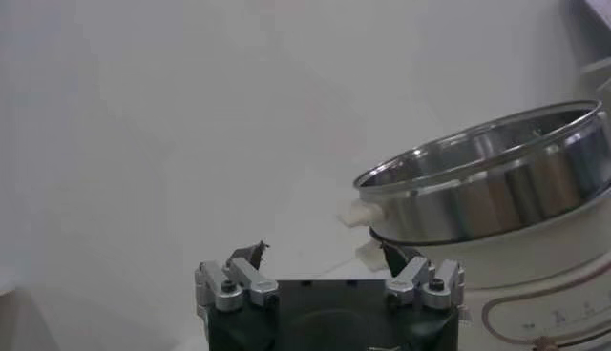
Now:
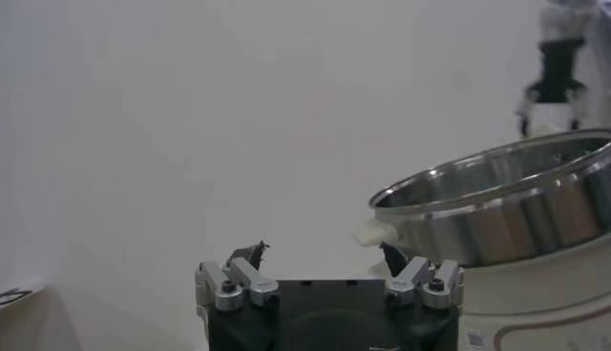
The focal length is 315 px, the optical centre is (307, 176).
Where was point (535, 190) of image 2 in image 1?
[518, 161]
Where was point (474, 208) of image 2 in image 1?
[458, 182]
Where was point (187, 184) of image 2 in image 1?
[165, 174]
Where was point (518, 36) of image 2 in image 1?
[496, 16]
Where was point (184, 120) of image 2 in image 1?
[159, 107]
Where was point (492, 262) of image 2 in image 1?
[477, 236]
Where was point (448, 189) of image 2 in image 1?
[431, 168]
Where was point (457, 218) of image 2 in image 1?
[442, 194]
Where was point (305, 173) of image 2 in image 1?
[287, 158]
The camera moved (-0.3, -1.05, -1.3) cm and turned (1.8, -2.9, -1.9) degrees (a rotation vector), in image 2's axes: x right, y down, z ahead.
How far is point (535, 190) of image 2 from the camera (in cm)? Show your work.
Same point in image 1: (518, 161)
Lens distortion: small
With the camera's turn undone = (518, 161) rotated by (-1.8, 2.9, 1.9) degrees = (542, 178)
Shift in y = 178 - 190 = -12 px
Pixels from centre = 178 - 176 = 2 px
Depth = (focal length * move down - pixels from centre * move ahead) / shift = (315 * (-1.05) - 2 * (-1.3)) / (-12) = (-330.75 - (-2.6)) / (-12) = -328.15 / (-12) = 27.3 cm
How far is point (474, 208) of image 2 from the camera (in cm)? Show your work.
Same point in image 1: (458, 182)
Lens distortion: small
With the camera's turn undone = (458, 182) rotated by (-1.8, 2.9, 1.9) degrees = (478, 198)
Shift in y = 198 - 208 = -10 px
Pixels from centre = 198 - 176 = 22 px
Depth = (focal length * move down - pixels from centre * move ahead) / shift = (315 * (-1.05) - 22 * (-1.3)) / (-10) = (-330.75 - (-28.6)) / (-10) = -302.15 / (-10) = 30.2 cm
